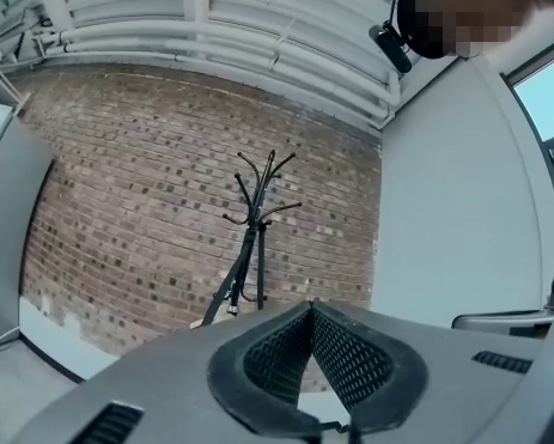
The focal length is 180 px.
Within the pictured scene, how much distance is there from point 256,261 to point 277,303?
11.28 inches

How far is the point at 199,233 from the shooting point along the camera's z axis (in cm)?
105.6

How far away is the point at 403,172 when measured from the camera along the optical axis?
3.816 ft

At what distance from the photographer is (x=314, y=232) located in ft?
3.902

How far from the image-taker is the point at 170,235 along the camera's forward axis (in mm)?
1023

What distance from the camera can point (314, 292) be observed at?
3.662ft

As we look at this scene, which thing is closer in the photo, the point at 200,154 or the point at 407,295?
the point at 407,295

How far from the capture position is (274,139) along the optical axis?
1.259m

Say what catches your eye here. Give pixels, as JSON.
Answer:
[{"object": "brick wall", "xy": [131, 196]}]

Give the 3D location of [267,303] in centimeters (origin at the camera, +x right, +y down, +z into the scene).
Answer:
(-6.7, 49.2, 105.5)

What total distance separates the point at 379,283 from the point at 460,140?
1.137 meters

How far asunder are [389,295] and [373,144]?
1.337 m

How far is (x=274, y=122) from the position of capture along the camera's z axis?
1287 millimetres

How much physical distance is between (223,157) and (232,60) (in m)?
0.788

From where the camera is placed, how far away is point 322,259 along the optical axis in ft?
3.830

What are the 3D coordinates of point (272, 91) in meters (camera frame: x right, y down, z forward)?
(-0.075, -1.107, 1.341)

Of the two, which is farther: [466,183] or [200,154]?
[200,154]

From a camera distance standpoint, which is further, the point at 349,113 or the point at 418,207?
the point at 349,113
